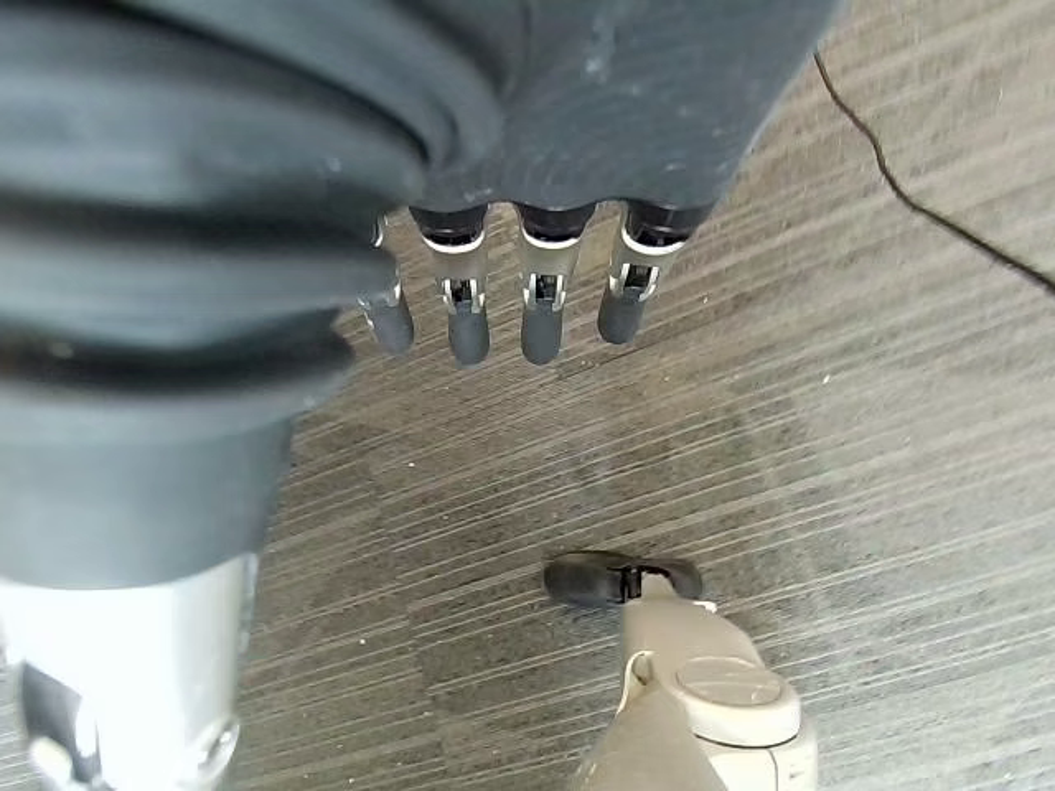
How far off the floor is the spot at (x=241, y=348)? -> 59.4 cm.
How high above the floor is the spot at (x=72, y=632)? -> 59.4 cm.
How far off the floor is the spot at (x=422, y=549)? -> 0.0 cm.
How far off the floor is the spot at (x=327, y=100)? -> 59.7 cm.
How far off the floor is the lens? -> 64.1 cm.
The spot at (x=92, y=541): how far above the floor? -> 59.7 cm.
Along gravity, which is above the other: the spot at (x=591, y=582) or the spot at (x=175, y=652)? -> The spot at (x=175, y=652).
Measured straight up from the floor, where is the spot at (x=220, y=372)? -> 59.6 cm.
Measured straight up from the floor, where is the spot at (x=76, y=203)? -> 60.8 cm.
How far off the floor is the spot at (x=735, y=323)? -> 0.0 cm.
